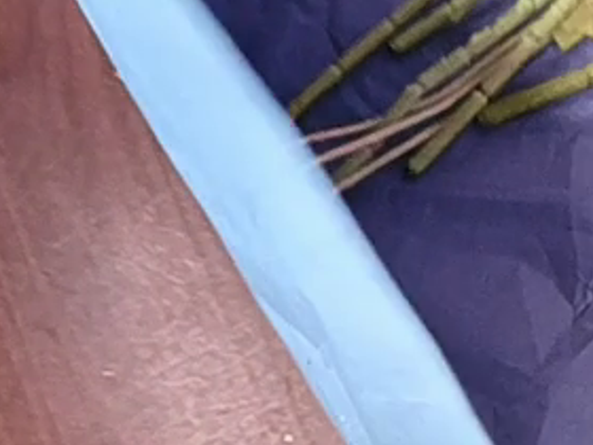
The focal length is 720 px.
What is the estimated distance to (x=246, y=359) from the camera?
0.206 metres

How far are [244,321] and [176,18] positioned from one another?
12.0cm

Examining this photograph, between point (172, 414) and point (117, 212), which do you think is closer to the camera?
point (172, 414)

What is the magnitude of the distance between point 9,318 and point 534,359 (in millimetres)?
175

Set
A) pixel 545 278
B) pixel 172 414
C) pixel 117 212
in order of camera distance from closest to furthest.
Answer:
pixel 545 278 → pixel 172 414 → pixel 117 212

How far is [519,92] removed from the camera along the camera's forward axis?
197mm

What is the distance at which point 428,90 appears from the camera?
0.202m

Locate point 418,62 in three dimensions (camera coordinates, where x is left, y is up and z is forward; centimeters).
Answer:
(-3.7, 4.8, 21.3)

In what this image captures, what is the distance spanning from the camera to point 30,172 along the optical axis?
25.9 centimetres

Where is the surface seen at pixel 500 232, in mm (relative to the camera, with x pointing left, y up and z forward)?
(-55, -3, 189)

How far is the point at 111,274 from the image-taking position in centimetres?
23.2

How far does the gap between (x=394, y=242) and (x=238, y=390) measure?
6.1cm

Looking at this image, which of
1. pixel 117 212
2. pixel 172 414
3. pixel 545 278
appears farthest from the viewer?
pixel 117 212

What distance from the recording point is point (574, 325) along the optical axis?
0.175 meters

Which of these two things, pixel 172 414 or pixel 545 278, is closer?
pixel 545 278

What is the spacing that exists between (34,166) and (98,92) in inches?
1.48

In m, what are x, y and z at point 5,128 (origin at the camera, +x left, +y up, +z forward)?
(0.118, 0.037, 0.272)

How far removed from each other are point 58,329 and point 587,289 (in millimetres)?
166

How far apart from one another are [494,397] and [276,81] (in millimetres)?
119

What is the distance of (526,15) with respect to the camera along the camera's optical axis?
19.9 cm

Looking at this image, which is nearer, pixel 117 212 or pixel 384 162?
pixel 384 162

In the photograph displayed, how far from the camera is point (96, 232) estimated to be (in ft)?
0.786

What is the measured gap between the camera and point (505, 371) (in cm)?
17.8
